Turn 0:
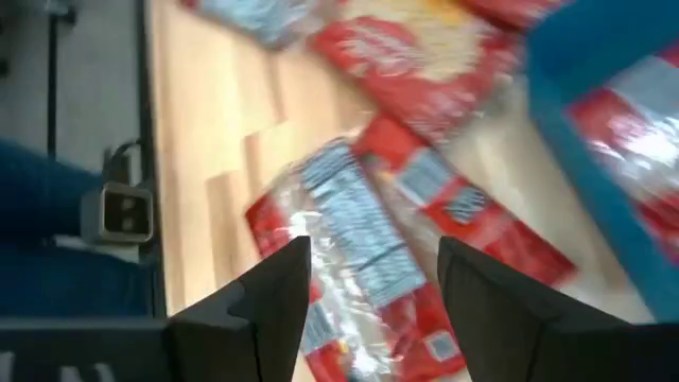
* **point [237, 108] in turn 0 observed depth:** 32.2 centimeters
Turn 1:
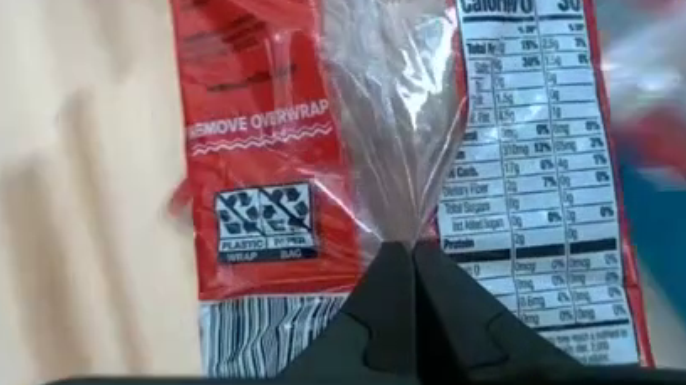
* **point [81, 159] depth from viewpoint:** 30.6 centimeters
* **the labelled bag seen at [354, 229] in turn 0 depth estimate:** 26.4 centimeters
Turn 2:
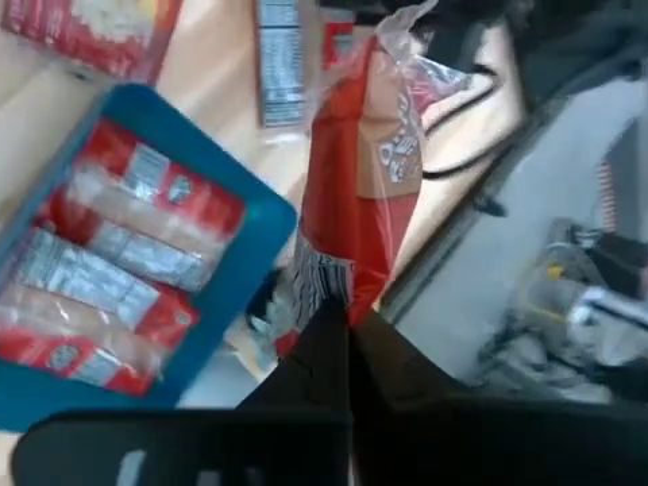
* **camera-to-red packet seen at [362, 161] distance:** 9.7 centimeters
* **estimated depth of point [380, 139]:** 9.7 centimeters
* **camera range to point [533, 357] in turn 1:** 6.3 centimeters
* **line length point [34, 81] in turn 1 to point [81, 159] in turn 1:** 5.9 centimeters
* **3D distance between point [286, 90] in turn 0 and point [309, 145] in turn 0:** 5.8 centimeters
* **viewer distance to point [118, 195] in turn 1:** 30.2 centimeters
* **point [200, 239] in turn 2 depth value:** 37.0 centimeters
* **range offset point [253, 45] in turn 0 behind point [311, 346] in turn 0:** 7.2 centimeters
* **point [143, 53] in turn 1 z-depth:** 31.6 centimeters
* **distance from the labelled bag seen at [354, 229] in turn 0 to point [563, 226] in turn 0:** 14.2 centimeters
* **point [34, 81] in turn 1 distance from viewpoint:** 31.7 centimeters
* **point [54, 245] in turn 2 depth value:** 29.7 centimeters
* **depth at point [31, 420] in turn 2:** 32.8 centimeters
